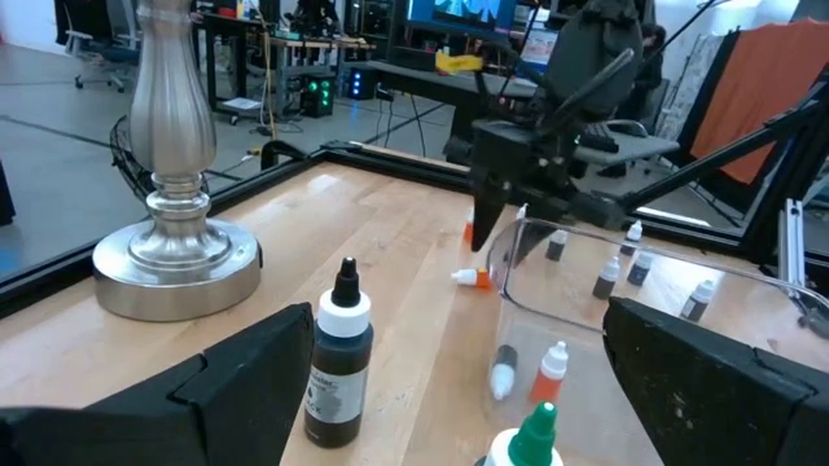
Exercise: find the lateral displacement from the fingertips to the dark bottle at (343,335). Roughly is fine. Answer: left 0.05 metres
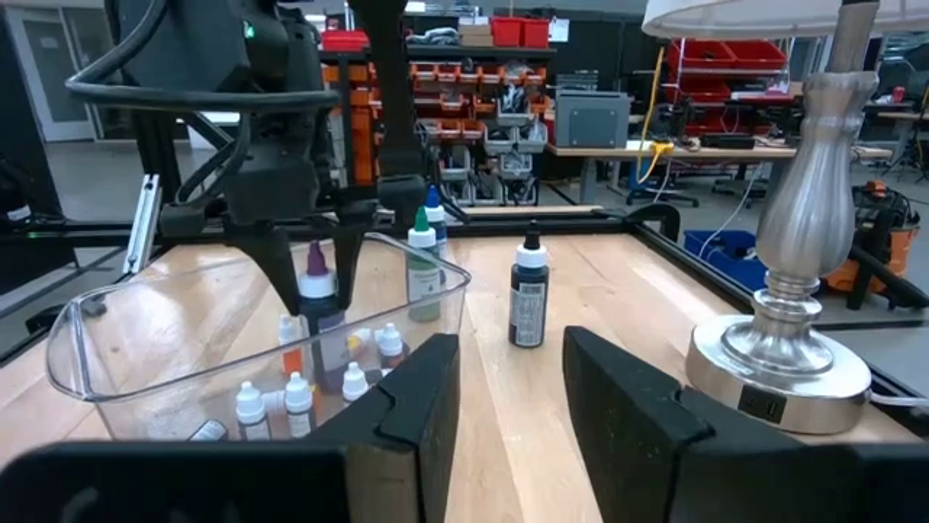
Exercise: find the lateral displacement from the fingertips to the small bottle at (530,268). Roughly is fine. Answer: right 0.05 metres
